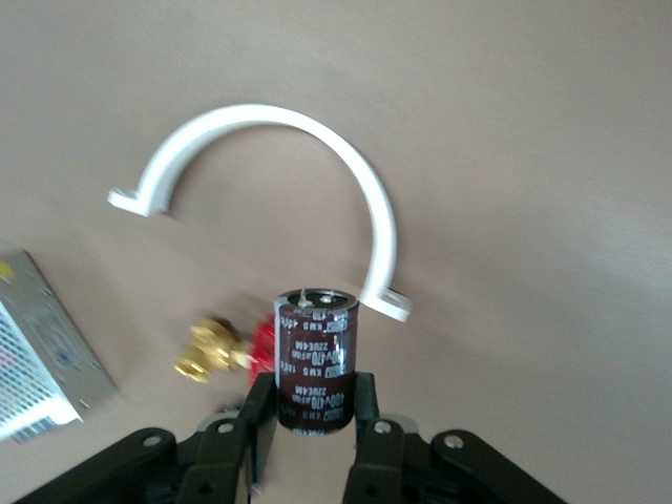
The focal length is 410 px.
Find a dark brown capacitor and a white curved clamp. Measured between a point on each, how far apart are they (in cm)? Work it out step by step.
Dark brown capacitor: pixel (315, 362), depth ≈ 13.9 cm
White curved clamp: pixel (288, 118), depth ≈ 22.9 cm
Gap in the image plane ≈ 11.6 cm
Depth gap = 22.9 − 13.9 = 9.0 cm
Distance = √(gap in the image plane² + depth gap²) = √(11.6² + 9.0²) = 14.7 cm
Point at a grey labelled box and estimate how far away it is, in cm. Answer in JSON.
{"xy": [37, 347], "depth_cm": 27.9}
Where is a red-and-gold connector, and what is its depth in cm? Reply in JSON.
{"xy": [226, 347], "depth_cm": 26.2}
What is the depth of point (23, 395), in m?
0.291
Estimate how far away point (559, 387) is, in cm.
26.1
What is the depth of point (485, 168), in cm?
23.8
